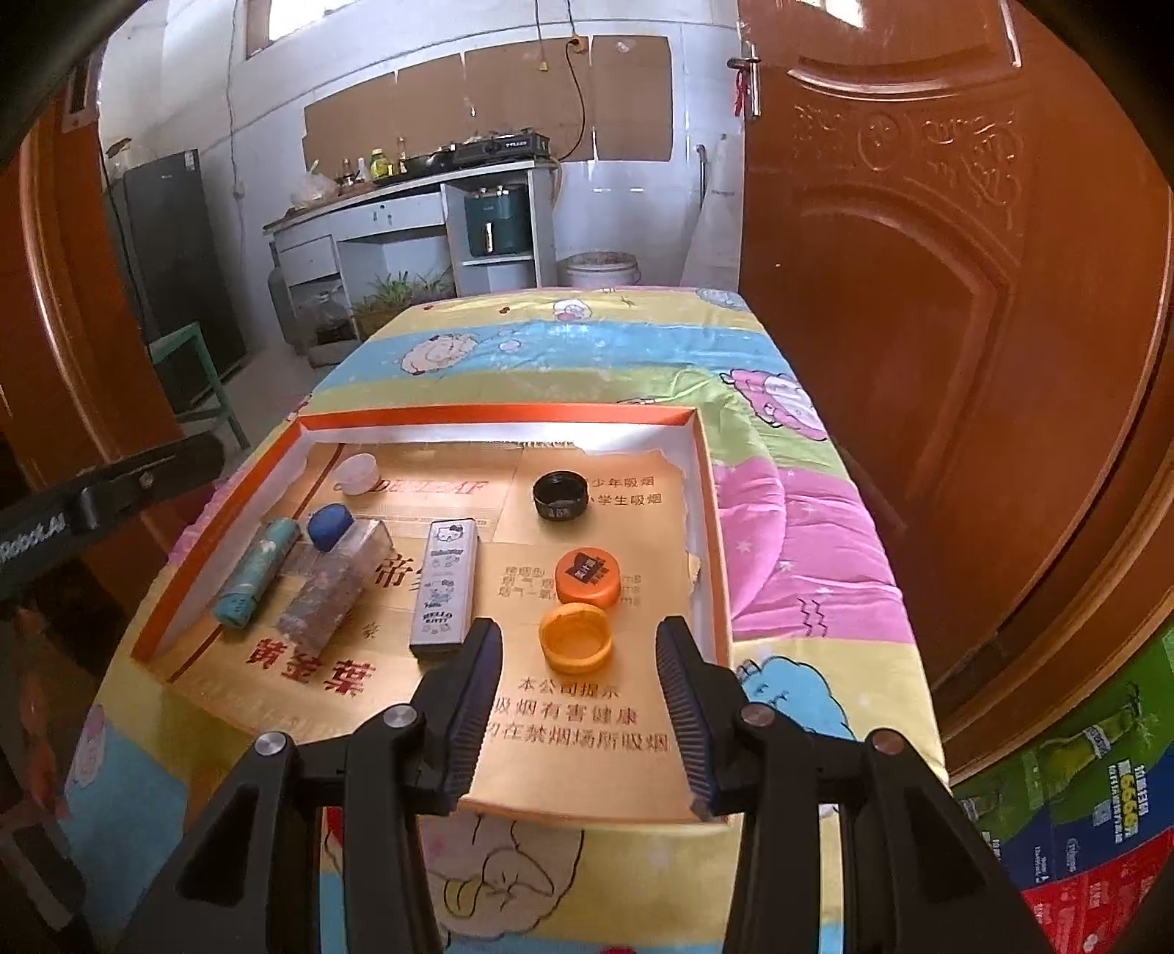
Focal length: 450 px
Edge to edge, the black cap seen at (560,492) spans 0.030 m.
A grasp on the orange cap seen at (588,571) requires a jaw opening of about 0.029 m.
